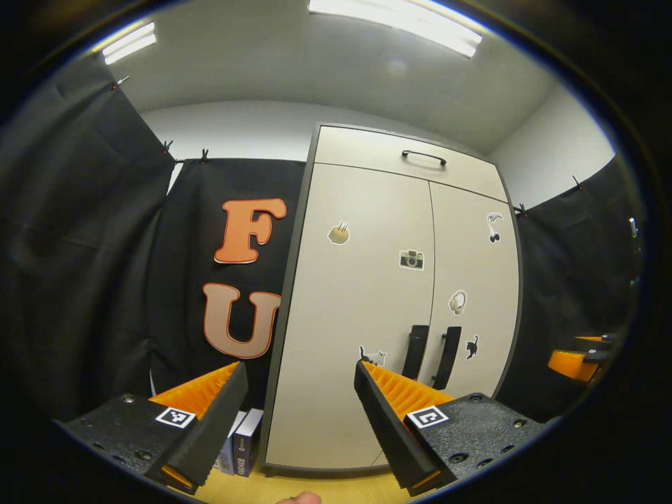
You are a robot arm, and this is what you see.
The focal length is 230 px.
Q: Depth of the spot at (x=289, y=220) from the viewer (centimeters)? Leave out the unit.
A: 90.4
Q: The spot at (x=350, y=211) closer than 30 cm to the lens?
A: No
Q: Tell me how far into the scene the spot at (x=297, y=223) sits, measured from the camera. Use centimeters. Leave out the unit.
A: 40.7
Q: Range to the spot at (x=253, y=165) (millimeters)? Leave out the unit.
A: 992
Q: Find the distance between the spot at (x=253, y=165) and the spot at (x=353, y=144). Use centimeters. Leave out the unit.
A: 69.2
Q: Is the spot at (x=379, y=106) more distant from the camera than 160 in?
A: No
